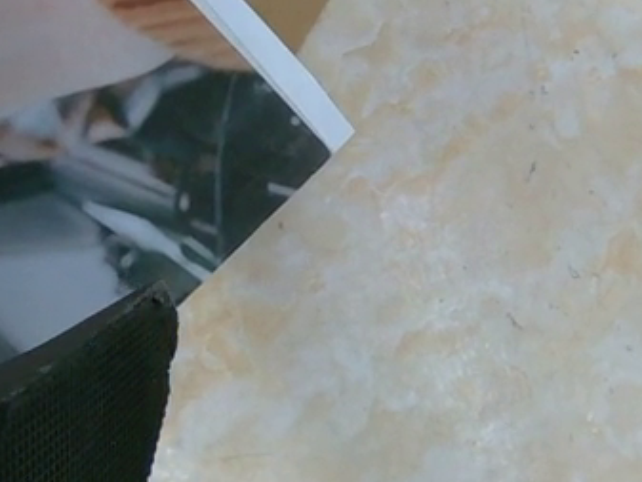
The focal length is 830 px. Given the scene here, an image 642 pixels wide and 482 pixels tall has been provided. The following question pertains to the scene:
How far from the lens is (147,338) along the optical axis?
0.136 m

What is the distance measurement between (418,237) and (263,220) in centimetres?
6.9

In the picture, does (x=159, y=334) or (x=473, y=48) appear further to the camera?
(x=473, y=48)

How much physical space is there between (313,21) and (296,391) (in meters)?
0.154

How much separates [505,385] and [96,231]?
18.5 cm

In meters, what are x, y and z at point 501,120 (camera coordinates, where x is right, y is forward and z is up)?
(0.084, 0.373, 0.056)

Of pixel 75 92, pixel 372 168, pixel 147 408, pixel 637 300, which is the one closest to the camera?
pixel 147 408

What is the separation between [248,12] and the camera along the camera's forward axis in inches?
13.21

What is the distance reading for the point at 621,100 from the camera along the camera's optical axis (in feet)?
1.285

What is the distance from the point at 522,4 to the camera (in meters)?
0.380

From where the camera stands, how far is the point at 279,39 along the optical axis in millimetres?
342

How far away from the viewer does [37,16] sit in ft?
1.044

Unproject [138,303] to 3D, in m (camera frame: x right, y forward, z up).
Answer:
(-0.028, 0.135, -0.010)

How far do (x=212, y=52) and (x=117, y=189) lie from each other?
0.217 ft

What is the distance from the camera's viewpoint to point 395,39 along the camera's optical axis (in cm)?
36.1

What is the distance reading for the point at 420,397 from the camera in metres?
0.353

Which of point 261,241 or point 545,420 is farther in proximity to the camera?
point 545,420

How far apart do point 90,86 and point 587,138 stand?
8.85 inches

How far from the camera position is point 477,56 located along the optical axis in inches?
14.64

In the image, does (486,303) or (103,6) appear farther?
(486,303)

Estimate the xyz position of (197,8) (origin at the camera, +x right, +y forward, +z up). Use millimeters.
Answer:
(-49, 333, 93)

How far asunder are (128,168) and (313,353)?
103 mm

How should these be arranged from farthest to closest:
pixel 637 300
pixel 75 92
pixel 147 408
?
pixel 637 300
pixel 75 92
pixel 147 408
